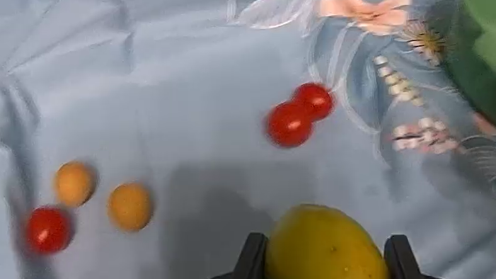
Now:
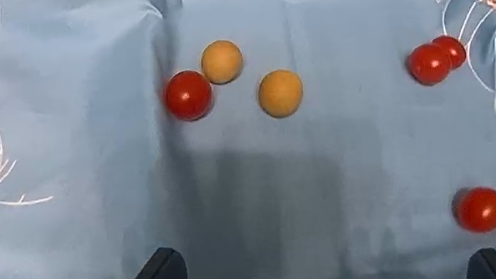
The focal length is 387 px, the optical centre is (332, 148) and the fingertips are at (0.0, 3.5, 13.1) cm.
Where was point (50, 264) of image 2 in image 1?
out of view
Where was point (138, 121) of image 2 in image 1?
[8, 268]
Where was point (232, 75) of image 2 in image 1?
[86, 195]
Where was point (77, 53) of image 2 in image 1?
out of view
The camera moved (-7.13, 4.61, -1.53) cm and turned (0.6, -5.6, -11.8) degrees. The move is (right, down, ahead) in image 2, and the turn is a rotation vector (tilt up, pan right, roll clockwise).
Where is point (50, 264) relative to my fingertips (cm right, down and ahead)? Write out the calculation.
Match in image 1: out of view, so can't triangulate
Depth ≈ 14.1 cm
Right of the camera ≈ -13.3 cm
Down from the camera ≈ 5.5 cm
Offset = (right, down, depth) − fingertips = (-13.3, 5.5, 14.1) − (0.0, 3.5, 13.1) = (-13.3, 2.0, 1.0) cm
Would the fingertips close on that exact spot? no
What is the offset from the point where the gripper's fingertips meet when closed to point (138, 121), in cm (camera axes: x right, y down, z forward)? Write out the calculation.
Match in image 1: (8, 268)
Lens distortion: too large to triangulate
Depth ≈ 17.4 cm
Right of the camera ≈ -9.6 cm
Down from the camera ≈ -1.4 cm
Offset = (right, down, depth) − fingertips = (-9.6, -1.4, 17.4) − (0.0, 3.5, 13.1) = (-9.6, -4.9, 4.3) cm
Would the fingertips close on that exact spot? no
